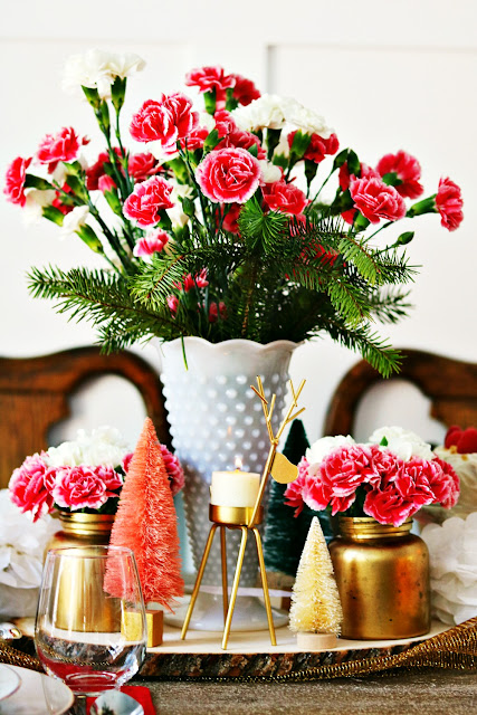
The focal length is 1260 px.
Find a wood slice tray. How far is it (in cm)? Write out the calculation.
Location: (246, 651)
Edge pixels: (25, 651), (447, 628)
Apparent size = sqrt((447 - 25)^2 + (651 - 628)^2) = 423 px
Real size: about 32.4 cm
Distance = focal length * real size / apparent size = 1260 * 32.4 / 423 = 96.5 cm
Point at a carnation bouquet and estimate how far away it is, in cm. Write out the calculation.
Location: (222, 218)
Edge pixels: (8, 171), (454, 228)
Apparent size = sqrt((454 - 8)^2 + (228 - 171)^2) = 450 px
Real size: about 38.0 cm
Distance = focal length * real size / apparent size = 1260 * 38.0 / 450 = 106.4 cm
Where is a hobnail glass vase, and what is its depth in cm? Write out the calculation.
Location: (219, 428)
Edge pixels: (212, 627), (226, 341)
Apparent size = sqrt((226 - 212)^2 + (627 - 341)^2) = 286 px
Real size: about 24.1 cm
Distance = focal length * real size / apparent size = 1260 * 24.1 / 286 = 106.2 cm
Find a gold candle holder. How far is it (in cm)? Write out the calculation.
Location: (248, 522)
Edge pixels: (223, 649), (291, 381)
Apparent size = sqrt((291 - 223)^2 + (649 - 381)^2) = 276 px
Real size: about 21.8 cm
Distance = focal length * real size / apparent size = 1260 * 21.8 / 276 = 99.5 cm
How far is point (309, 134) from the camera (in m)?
1.067
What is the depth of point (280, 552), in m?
1.168
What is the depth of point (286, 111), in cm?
104.3
